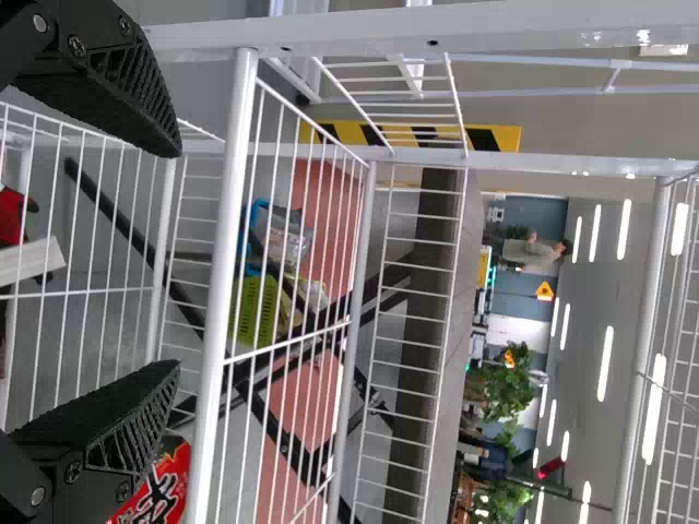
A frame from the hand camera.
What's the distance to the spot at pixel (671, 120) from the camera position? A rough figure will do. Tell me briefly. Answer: Estimated at 4ft.
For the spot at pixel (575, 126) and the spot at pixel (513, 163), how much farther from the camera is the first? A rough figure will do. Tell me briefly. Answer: Close to 3ft.
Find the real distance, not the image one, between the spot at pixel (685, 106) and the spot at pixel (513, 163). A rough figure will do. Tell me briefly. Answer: 4ft
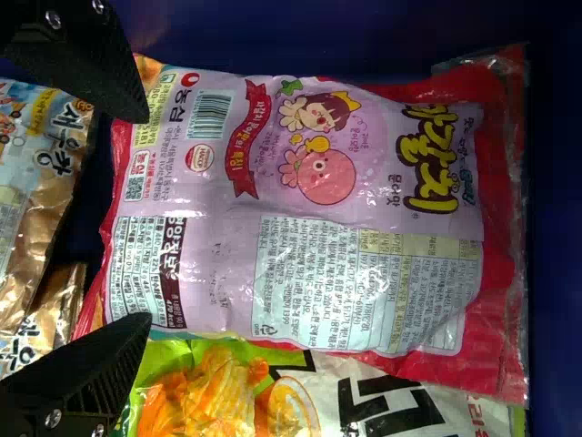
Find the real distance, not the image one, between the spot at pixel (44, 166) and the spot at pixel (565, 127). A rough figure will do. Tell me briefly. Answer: 1ft
